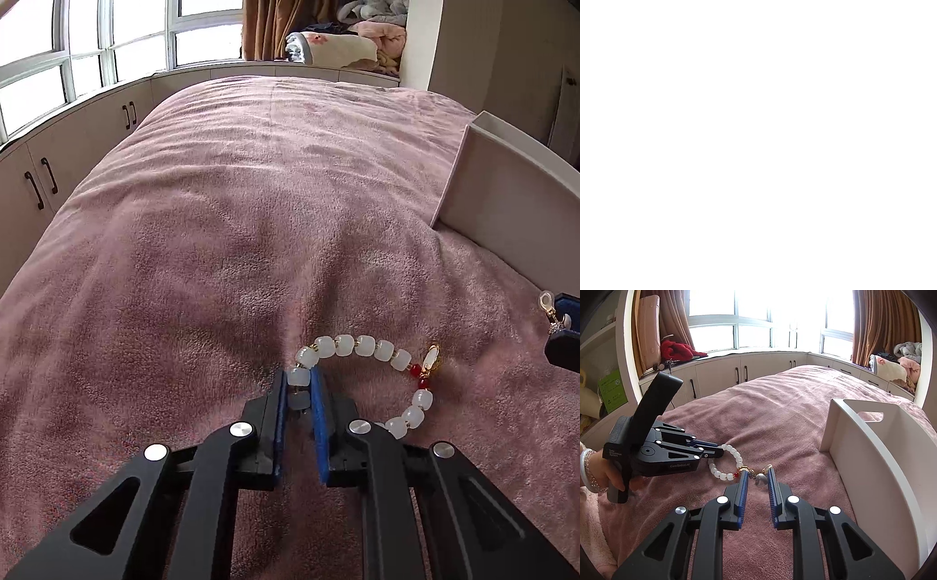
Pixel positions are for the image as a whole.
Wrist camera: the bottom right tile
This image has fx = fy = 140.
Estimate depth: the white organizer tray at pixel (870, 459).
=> About 4.1 inches
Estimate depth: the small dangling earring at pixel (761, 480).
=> About 4.5 inches
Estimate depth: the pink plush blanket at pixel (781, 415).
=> About 11.2 inches
